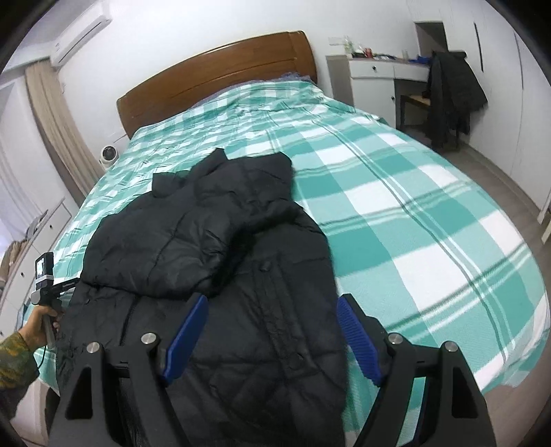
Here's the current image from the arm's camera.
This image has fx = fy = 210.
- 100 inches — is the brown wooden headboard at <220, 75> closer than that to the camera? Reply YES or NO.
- YES
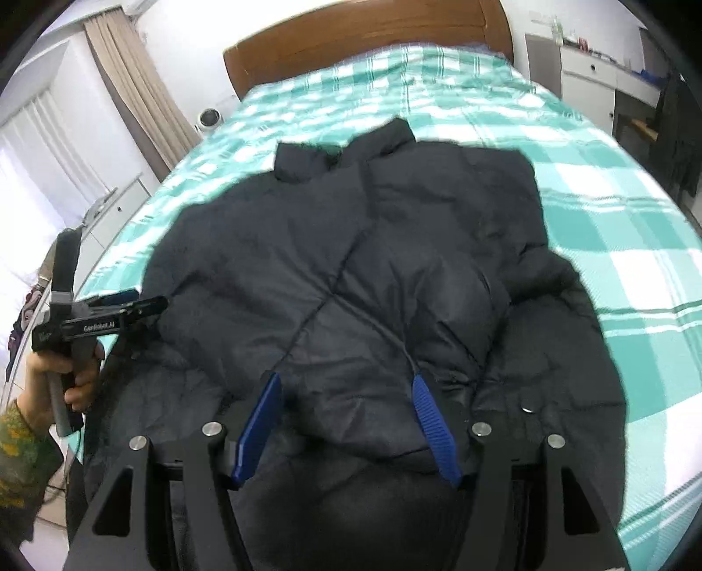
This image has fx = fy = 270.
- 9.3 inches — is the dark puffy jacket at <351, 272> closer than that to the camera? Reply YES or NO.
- YES
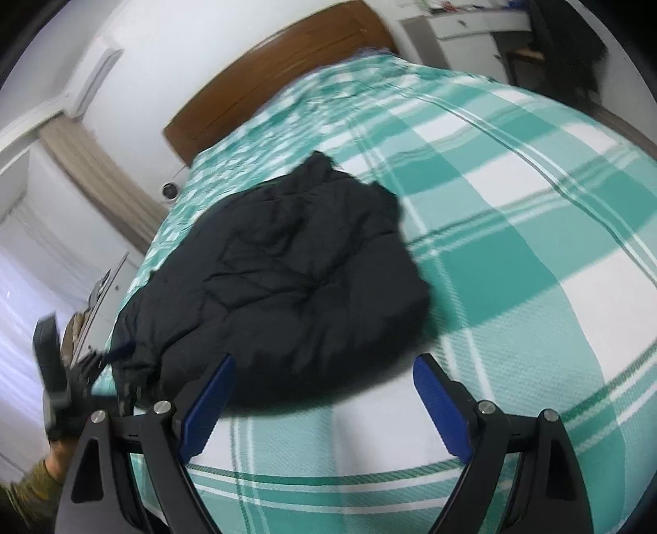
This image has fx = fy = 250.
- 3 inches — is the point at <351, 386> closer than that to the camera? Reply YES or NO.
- NO
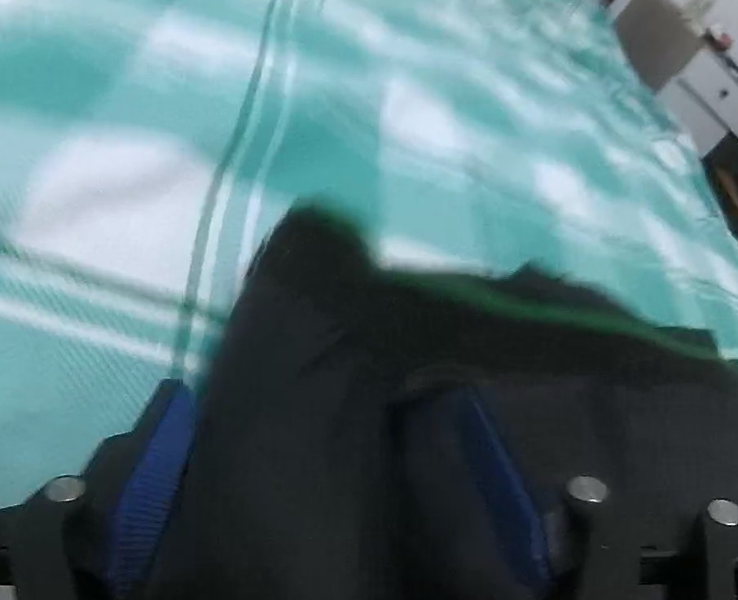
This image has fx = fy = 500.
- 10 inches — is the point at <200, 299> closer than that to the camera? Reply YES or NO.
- YES
